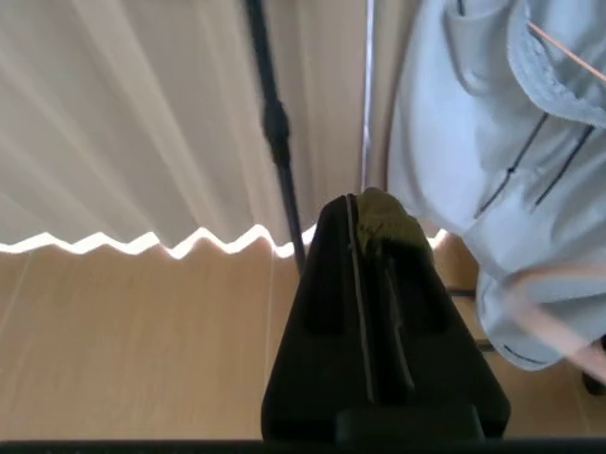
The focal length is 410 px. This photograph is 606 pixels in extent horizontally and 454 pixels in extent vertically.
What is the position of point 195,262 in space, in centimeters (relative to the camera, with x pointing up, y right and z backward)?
(-11.0, -32.9, -128.8)

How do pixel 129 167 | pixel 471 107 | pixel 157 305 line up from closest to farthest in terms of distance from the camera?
pixel 471 107 < pixel 129 167 < pixel 157 305

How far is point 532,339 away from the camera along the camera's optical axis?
27.78 inches

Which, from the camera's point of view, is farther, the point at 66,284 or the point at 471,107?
the point at 66,284

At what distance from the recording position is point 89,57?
2.195 ft

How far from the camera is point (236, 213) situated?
1.12m

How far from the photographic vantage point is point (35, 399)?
1152 millimetres

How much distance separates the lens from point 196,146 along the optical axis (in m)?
0.86

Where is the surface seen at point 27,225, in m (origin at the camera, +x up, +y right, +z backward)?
(0.005, -0.762, -1.181)

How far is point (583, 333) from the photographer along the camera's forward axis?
22.96 inches

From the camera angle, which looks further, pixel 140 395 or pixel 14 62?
pixel 140 395

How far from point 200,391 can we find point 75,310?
466mm

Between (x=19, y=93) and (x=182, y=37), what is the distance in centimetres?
33.0

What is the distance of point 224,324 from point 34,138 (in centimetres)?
64.9

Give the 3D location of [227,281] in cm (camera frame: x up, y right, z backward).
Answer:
(-16.3, -22.2, -124.8)

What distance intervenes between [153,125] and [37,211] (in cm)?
53.4

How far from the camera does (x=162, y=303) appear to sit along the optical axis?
1237 mm

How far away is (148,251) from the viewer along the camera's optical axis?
132.3 centimetres

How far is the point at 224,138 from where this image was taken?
838 mm

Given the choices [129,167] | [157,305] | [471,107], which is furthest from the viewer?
[157,305]

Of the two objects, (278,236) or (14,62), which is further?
(278,236)

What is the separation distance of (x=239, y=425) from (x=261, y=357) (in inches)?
6.96

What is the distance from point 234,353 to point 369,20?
2.977ft
